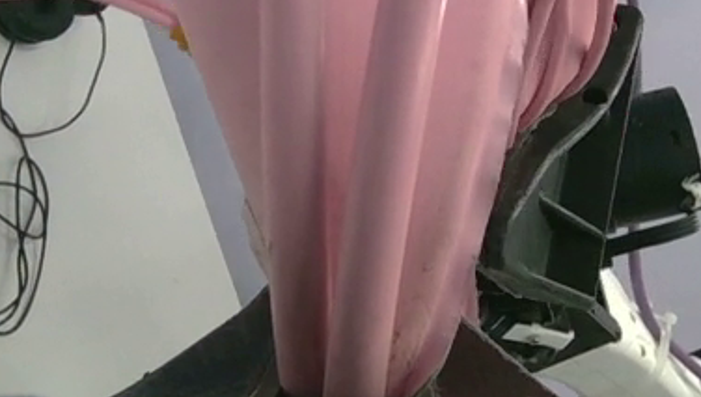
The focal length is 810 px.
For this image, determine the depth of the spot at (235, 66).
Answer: About 0.091 metres.
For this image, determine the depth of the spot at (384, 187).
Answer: About 0.080 metres.
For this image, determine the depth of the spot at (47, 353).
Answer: About 0.604 metres.
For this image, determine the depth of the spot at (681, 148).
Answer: About 0.327 metres.
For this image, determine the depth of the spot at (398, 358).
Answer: About 0.087 metres.
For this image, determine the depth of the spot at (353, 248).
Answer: About 0.082 metres.
